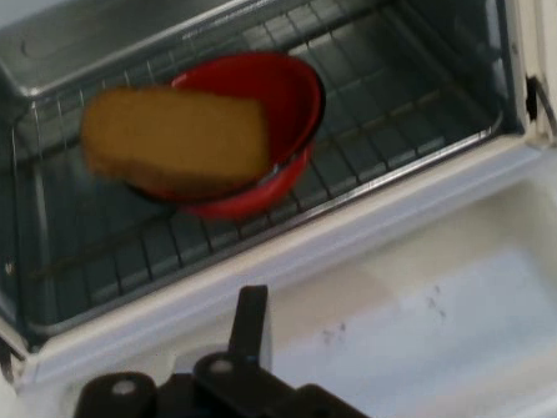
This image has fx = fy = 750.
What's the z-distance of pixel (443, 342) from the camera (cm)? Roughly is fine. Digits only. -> 50
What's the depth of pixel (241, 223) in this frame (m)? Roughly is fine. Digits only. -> 0.55
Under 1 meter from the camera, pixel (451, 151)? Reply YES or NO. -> YES
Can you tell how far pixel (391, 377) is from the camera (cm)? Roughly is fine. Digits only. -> 49
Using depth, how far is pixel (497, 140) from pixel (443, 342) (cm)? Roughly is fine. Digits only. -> 15
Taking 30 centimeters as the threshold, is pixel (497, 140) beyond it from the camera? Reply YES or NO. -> YES
